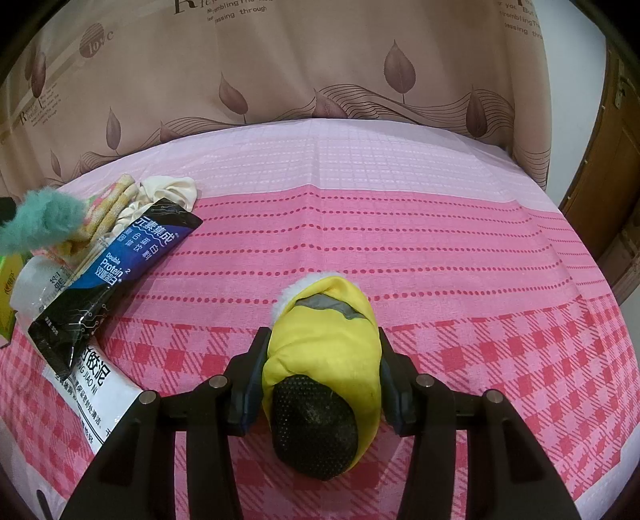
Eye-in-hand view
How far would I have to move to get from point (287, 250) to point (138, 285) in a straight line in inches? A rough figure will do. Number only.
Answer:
5
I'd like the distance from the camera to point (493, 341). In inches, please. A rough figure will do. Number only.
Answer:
5
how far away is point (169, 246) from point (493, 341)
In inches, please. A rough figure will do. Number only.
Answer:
9
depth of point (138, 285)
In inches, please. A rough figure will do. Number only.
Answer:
6
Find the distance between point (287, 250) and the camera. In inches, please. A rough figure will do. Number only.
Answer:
7
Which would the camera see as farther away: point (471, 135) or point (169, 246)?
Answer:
point (471, 135)
